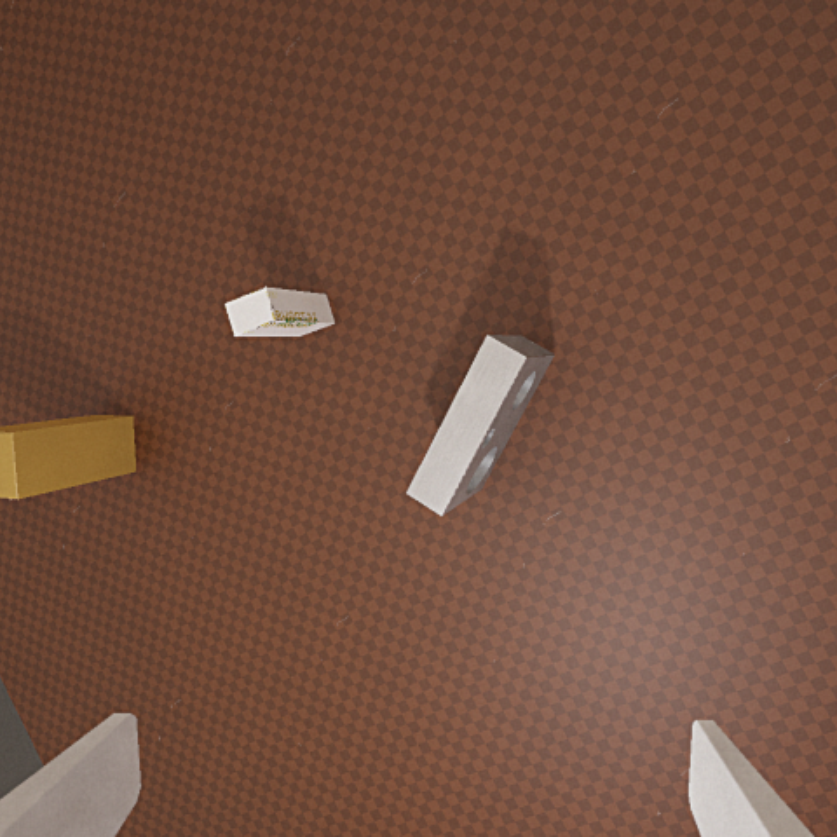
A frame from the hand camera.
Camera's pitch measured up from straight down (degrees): 24
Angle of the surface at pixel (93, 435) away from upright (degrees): 0
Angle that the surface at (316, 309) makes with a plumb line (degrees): 0
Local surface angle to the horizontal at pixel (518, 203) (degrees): 0
